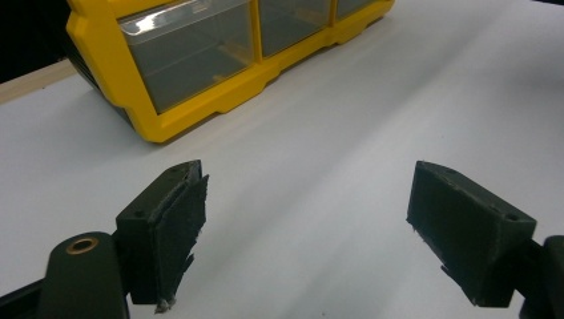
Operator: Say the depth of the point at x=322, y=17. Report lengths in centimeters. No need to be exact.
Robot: ~34 centimeters.
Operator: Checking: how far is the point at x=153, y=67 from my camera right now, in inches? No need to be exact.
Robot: ~8 inches.
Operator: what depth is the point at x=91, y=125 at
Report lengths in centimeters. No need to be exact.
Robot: ~28 centimeters.
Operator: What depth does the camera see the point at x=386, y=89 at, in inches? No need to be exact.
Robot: ~12 inches.
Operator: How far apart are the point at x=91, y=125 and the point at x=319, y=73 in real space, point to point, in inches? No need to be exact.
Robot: ~10 inches.
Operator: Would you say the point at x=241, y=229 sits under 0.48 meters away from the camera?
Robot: Yes.
